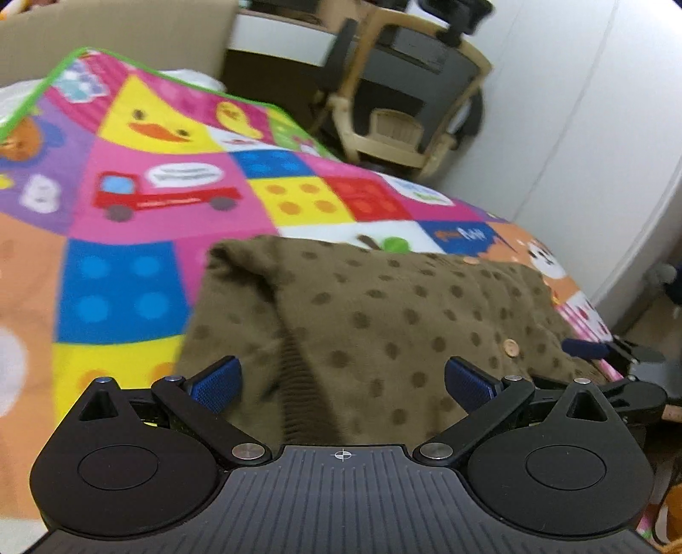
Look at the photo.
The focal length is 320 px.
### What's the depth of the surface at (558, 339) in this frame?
27.7 centimeters

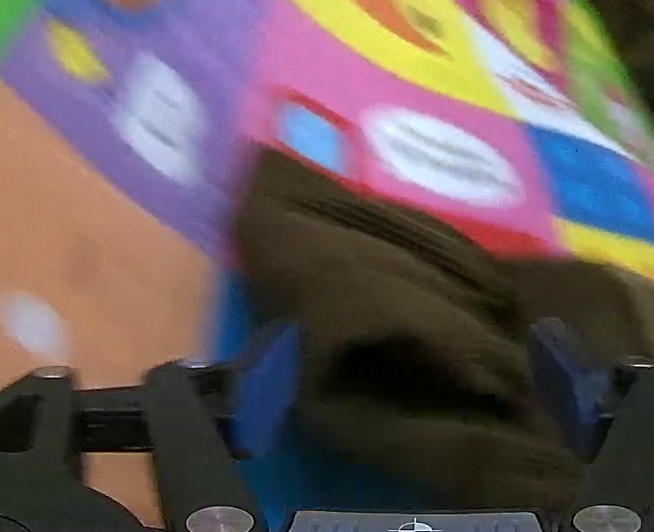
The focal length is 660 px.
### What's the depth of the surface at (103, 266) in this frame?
18.1 centimeters

